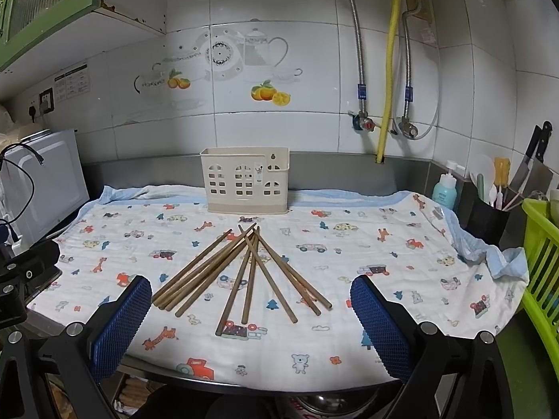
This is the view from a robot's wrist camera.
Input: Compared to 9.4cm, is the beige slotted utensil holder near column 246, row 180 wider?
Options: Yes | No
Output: Yes
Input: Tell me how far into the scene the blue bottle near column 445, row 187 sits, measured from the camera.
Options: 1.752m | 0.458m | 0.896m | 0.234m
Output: 0.458m
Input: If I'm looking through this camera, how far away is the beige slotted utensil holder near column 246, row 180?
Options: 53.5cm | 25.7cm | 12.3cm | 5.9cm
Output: 53.5cm
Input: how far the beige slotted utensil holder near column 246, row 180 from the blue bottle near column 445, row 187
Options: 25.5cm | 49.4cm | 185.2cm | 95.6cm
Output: 49.4cm
